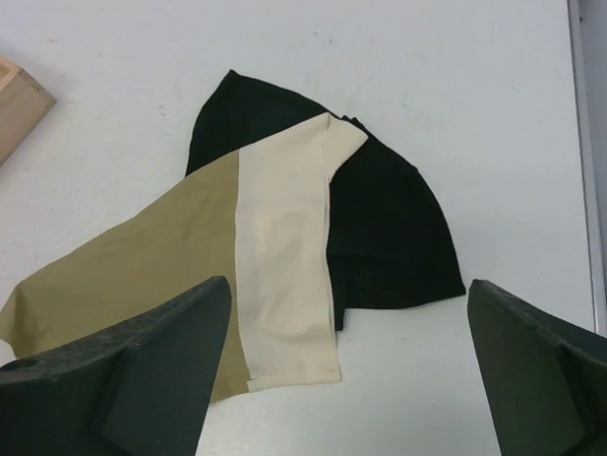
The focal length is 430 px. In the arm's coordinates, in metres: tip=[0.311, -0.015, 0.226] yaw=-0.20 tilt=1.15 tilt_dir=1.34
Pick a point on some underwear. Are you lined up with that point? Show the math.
Underwear: pixel (169, 247)
Spot straight below the gripper: (335, 328)
Gap right in the image ≈ -0.134 m
Gap up in the image ≈ 0.061 m
Image right, in the arm's axes = (cos(yaw), sin(yaw)) = (cos(-0.20), sin(-0.20)) = (0.980, -0.199)
Image up, in the arm's axes = (-sin(yaw), cos(yaw)) = (0.199, 0.980)
Move = gap right × image right + gap up × image up = -0.134 × (0.980, -0.199) + 0.061 × (0.199, 0.980) = (-0.119, 0.086) m
Goal = tip + move = (0.311, -0.015) + (-0.119, 0.086) = (0.192, 0.071) m
Distance to move = √((-0.119)² + 0.086²) = 0.147 m
Lined up (within 0.02 m)? 0.147 ≥ 0.02, so no
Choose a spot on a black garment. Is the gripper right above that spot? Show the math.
Black garment: pixel (386, 237)
Spot straight below the gripper: (335, 328)
Gap right in the image ≈ 0.040 m
Gap up in the image ≈ 0.073 m
Image right, in the arm's axes = (cos(yaw), sin(yaw)) = (cos(-0.20), sin(-0.20)) = (0.980, -0.199)
Image up, in the arm's axes = (-sin(yaw), cos(yaw)) = (0.199, 0.980)
Move = gap right × image right + gap up × image up = 0.040 × (0.980, -0.199) + 0.073 × (0.199, 0.980) = (0.054, 0.064) m
Goal = tip + move = (0.311, -0.015) + (0.054, 0.064) = (0.365, 0.049) m
Distance to move = √(0.054² + 0.064²) = 0.084 m
Lined up (within 0.02 m)? 0.084 ≥ 0.02, so no
